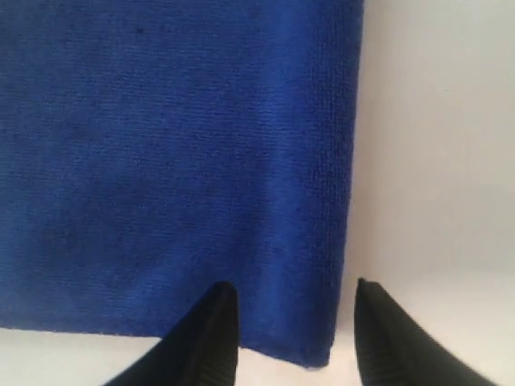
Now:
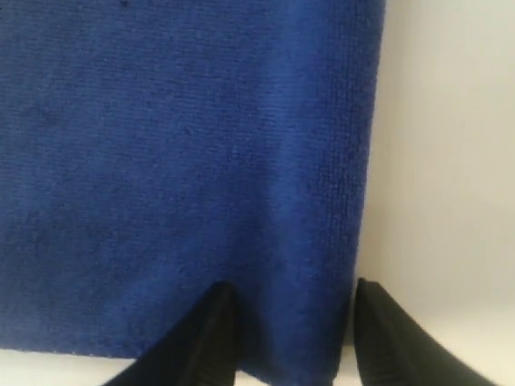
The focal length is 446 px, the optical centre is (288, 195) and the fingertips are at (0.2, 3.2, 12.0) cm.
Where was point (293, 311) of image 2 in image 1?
[291, 290]
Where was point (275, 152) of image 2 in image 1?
[271, 152]
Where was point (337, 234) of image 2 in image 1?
[328, 220]
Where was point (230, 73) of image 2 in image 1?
[231, 85]
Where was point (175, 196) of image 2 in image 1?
[186, 193]
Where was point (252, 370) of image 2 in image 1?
[256, 345]
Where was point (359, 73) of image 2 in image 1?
[340, 81]
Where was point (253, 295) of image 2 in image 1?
[256, 278]
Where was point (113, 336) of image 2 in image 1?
[135, 317]
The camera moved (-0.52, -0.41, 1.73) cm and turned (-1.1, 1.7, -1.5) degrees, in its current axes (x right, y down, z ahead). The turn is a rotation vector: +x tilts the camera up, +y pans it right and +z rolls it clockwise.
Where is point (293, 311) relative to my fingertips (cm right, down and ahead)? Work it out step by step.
Same point in image 1: (291, 290)
Lens distortion: small
Corrected for the turn = (291, 290) rotated by (1.1, -1.7, 1.5) degrees = (275, 281)
Disparity in y = 281 - 311 = -30 px
Pixels from centre = 281 - 195 = 86 px
Depth = (focal length · move down - pixels from centre · move ahead) / disparity = (446 · (-0.41) - 86 · 1.73) / (-30) = (-182.86 - 148.78) / (-30) = -331.64 / (-30) = 11.1 cm
Right of the camera = (x - centre x) · depth / focal length = (293 - 288) · 11.1 / 446 = 0.1 cm
Down from the camera = (y - centre y) · depth / focal length = (311 - 195) · 11.1 / 446 = 2.9 cm
Offset = (right, down, depth) - fingertips = (0.1, 2.9, 11.1) - (0.2, 3.2, 12.0) = (-0.1, -0.3, -0.9) cm
Between the fingers? yes
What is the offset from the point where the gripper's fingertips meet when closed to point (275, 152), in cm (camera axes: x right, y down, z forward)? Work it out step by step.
Same point in image 1: (271, 152)
Lens distortion: small
Corrected for the turn = (271, 152) rotated by (1.1, -1.7, 1.5) degrees = (259, 143)
Disparity in x = 259 - 275 = -16 px
Pixels from centre = 259 - 288 = -29 px
Depth = (focal length · move right - pixels from centre · move ahead) / disparity = (446 · (-0.52) - (-29) · 1.73) / (-16) = (-231.92 - (-50.17)) / (-16) = -181.75 / (-16) = 11.4 cm
Right of the camera = (x - centre x) · depth / focal length = (275 - 288) · 11.4 / 446 = -0.3 cm
Down from the camera = (y - centre y) · depth / focal length = (152 - 195) · 11.4 / 446 = -1.1 cm
Offset = (right, down, depth) - fingertips = (-0.3, -1.1, 11.4) - (0.2, 3.2, 12.0) = (-0.5, -4.3, -0.6) cm
Between the fingers? no
